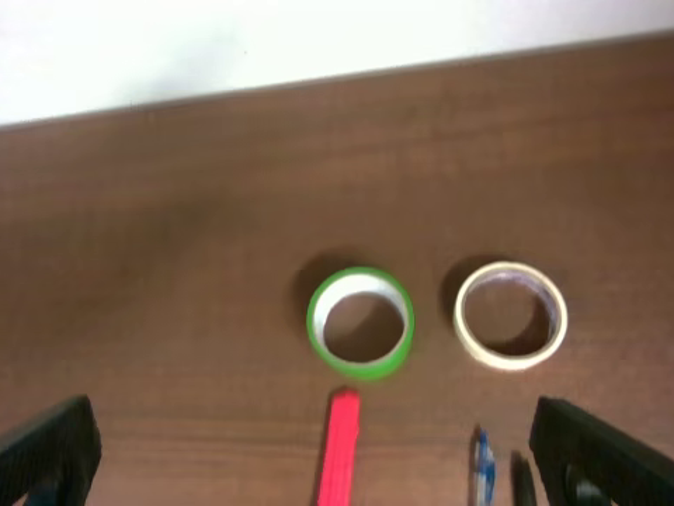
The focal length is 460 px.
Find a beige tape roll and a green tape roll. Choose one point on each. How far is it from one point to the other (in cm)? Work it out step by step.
Beige tape roll: at (501, 271), depth ≈ 41.1 cm
Green tape roll: at (358, 280), depth ≈ 40.9 cm
Gap in the image plane ≈ 13.0 cm
Depth gap = 41.1 - 40.9 = 0.2 cm
Total distance = √(gap in the image plane² + depth gap²) = √(13.0² + 0.2²) = 13.0 cm
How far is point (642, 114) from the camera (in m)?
0.467
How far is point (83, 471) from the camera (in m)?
0.088
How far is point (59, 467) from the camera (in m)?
0.080
